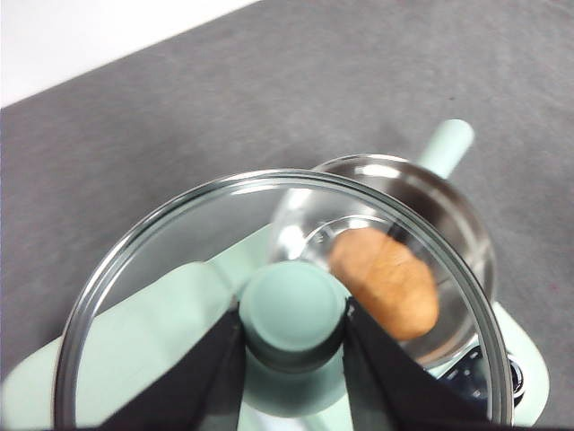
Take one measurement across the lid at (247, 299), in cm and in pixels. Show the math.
Physical span ≈ 15.3 cm
Opposite edges: (78, 299), (485, 299)
Span in the image = 485 − 78 = 407 px
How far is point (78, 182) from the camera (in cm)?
43.9
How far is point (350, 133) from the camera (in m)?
0.49
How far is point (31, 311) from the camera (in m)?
0.38
